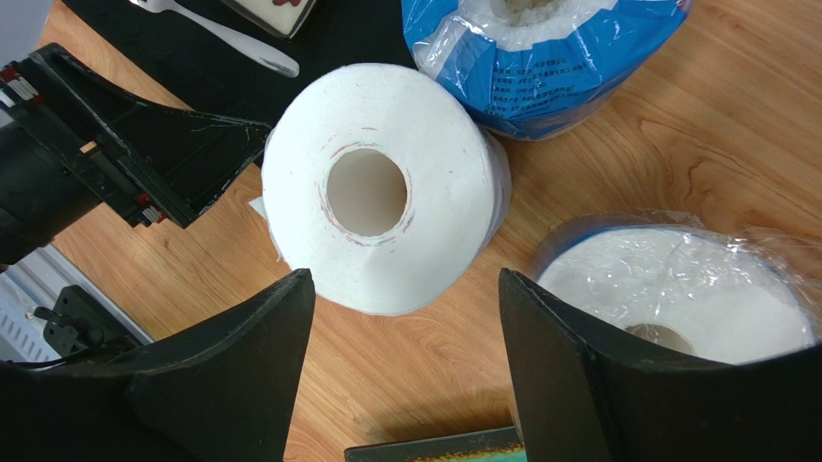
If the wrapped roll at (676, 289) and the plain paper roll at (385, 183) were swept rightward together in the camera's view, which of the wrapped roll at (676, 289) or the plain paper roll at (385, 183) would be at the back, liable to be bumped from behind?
The plain paper roll.
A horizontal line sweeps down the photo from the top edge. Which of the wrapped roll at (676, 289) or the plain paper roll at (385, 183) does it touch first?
The plain paper roll.
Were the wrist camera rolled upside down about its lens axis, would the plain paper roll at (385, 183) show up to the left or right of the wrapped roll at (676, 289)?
Right.
